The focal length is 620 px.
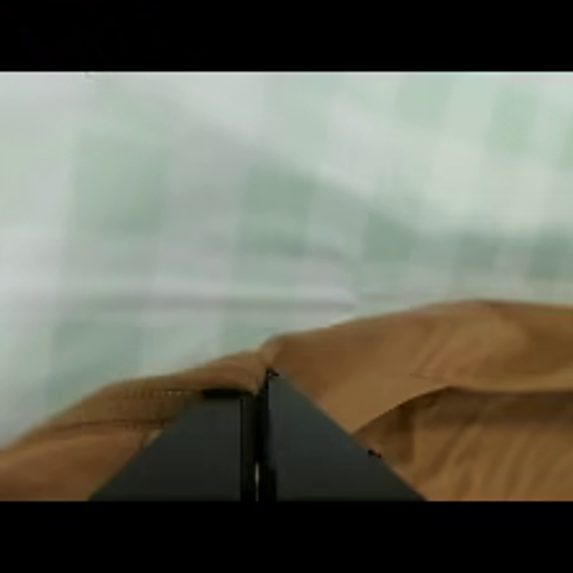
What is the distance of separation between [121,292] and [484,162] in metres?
0.225

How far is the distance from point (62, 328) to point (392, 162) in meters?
0.183

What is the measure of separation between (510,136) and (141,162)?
0.751ft

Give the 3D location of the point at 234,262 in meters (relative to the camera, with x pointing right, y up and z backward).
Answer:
(-0.015, 0.016, -0.282)

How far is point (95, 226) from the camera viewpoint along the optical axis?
0.794ft

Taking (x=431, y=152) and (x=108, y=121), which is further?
(x=431, y=152)

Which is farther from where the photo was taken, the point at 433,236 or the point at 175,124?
the point at 433,236

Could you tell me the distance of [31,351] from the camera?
0.785 feet

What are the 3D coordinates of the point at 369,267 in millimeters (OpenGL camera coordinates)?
(55, 16, -329)

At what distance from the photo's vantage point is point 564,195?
40.5cm

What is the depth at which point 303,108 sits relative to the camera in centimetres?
28.2

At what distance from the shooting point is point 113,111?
9.33 inches

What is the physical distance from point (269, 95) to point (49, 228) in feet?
0.368

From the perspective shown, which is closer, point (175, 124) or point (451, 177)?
point (175, 124)

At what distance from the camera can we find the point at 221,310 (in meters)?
0.285

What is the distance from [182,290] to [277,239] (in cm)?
5.3

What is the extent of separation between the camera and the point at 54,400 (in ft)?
0.824

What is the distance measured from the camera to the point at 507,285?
1.306 feet

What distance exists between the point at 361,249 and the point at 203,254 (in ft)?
0.304

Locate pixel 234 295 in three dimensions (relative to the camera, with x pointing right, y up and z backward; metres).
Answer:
(-0.015, 0.000, -0.287)

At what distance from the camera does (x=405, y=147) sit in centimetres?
32.0
